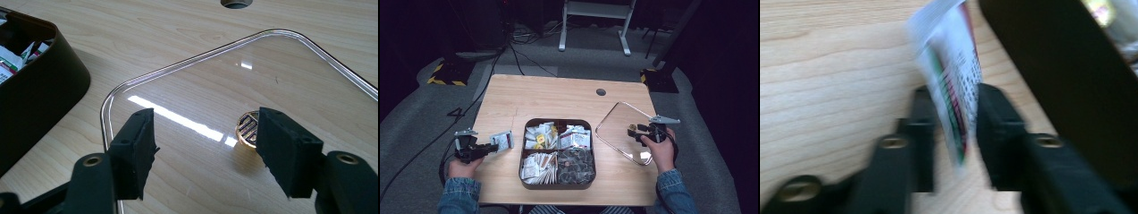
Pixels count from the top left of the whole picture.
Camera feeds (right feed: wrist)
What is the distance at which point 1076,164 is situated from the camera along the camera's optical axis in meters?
0.066

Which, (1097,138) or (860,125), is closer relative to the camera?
(860,125)

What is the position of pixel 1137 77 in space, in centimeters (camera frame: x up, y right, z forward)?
(1.5, 9.9, 13.3)

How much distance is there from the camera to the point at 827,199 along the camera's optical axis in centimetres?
5.9

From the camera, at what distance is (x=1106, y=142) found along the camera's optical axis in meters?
0.156

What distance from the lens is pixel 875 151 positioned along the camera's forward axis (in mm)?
72

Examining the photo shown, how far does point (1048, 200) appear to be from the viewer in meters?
0.061

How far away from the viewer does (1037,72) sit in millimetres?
180

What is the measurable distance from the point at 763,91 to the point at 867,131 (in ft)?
0.169

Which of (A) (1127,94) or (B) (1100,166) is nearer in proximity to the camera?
(A) (1127,94)

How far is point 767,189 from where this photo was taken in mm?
98

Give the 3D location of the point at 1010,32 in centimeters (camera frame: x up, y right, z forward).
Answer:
(5.5, 4.6, 18.7)

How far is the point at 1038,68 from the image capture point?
0.178 meters

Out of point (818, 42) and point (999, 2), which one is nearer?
point (818, 42)

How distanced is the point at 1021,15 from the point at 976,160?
0.106 m

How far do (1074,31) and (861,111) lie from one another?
13.2 cm

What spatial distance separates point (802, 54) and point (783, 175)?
0.209ft
